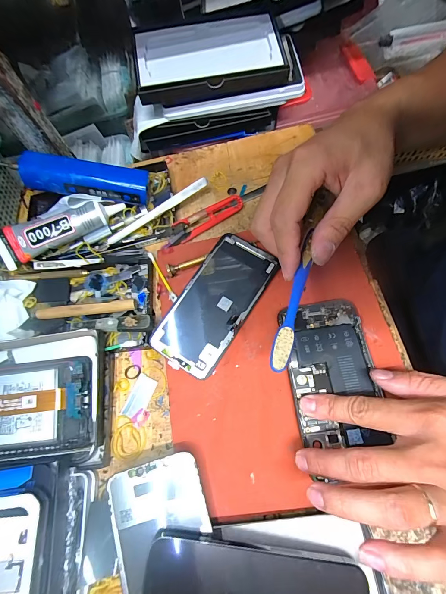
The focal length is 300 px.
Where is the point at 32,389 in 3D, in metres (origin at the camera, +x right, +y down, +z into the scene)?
(-0.161, 0.078, 0.253)

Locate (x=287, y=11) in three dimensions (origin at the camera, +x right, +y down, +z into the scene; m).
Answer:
(0.080, -0.358, 0.376)

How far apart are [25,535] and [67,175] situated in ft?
1.03

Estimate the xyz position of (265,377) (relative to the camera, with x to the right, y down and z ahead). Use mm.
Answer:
(37, 71, 266)

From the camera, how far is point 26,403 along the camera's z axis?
250mm

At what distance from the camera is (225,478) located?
0.24m

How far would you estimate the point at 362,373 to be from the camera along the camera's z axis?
0.821 ft

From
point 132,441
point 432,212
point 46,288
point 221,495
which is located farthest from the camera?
point 432,212

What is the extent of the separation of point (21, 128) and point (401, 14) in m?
0.58

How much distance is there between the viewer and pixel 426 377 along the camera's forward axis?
0.719 feet

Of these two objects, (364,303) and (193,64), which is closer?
(364,303)

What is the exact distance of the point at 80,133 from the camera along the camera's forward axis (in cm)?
53.1

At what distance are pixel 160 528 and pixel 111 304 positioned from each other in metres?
0.19

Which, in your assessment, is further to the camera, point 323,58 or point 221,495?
point 323,58

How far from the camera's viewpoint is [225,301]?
29.0 centimetres

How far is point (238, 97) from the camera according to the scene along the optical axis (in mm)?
366

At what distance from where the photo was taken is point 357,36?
0.49m

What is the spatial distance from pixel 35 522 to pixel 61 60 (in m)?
0.75

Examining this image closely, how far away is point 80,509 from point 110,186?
0.30 metres

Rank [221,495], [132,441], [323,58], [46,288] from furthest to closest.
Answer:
[323,58] → [46,288] → [132,441] → [221,495]

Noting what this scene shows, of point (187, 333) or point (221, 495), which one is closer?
point (221, 495)

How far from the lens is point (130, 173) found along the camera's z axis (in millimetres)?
334

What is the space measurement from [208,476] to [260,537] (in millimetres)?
56
